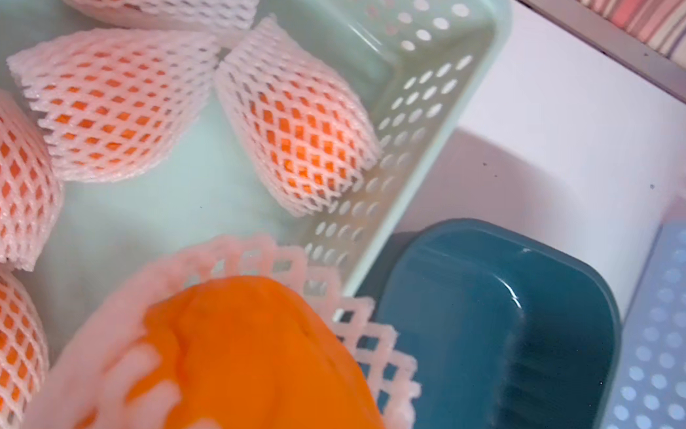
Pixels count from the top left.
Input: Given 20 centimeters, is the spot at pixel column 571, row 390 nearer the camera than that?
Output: No.
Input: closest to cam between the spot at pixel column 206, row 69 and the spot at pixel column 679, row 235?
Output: The closer one is the spot at pixel column 206, row 69.
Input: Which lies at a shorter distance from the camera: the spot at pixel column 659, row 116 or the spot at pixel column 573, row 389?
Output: The spot at pixel column 573, row 389, it seems.
